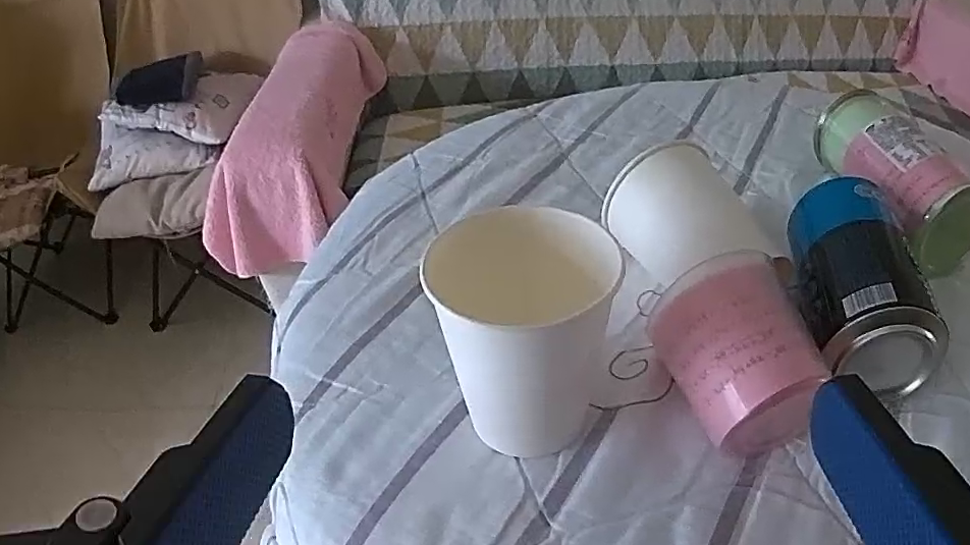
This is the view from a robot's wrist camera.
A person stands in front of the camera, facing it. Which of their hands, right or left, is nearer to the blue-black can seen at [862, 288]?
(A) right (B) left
(B) left
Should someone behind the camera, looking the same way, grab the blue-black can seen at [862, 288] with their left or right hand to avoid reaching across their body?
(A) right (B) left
(A) right
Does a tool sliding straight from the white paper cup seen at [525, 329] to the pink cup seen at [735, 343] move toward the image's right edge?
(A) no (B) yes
(B) yes
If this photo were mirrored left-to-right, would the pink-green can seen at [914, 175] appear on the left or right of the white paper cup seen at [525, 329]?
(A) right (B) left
(B) left
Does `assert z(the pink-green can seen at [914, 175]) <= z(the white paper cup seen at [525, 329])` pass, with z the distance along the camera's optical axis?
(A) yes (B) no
(B) no
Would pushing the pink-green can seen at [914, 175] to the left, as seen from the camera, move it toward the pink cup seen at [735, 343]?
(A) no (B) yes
(B) yes
